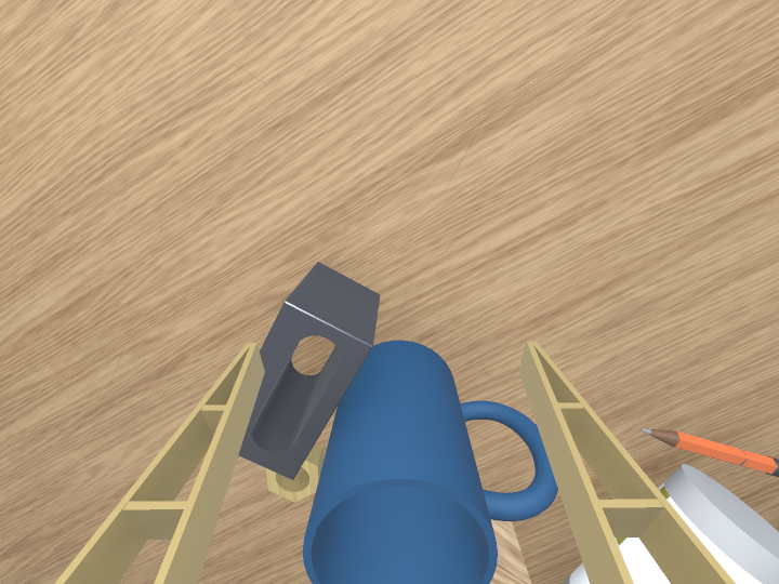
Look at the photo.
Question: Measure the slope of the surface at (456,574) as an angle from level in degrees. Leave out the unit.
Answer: 90

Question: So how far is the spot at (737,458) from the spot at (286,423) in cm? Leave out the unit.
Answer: 26.8

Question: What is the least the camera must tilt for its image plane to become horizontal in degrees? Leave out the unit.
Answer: 17

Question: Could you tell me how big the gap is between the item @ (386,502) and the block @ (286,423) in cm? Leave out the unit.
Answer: 0.6

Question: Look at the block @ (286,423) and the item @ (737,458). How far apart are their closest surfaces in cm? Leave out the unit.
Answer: 17.9

